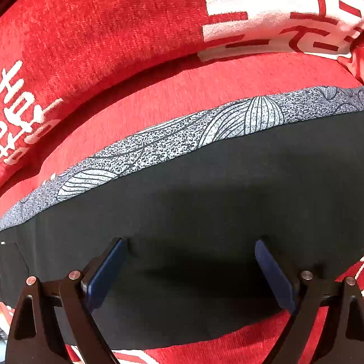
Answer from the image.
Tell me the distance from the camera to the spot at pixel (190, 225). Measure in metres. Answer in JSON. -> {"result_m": 0.122}
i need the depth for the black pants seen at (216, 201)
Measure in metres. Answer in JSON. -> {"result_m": 0.123}
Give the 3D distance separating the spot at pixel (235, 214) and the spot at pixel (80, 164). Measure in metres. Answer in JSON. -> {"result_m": 0.156}
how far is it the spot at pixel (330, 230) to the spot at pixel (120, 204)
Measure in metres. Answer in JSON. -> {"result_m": 0.176}
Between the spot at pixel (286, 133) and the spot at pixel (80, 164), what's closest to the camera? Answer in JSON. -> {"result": "spot at pixel (286, 133)"}
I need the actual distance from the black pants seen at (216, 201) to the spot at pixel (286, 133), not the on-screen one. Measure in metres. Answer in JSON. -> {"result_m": 0.086}
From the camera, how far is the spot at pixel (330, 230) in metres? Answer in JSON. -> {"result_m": 0.095}
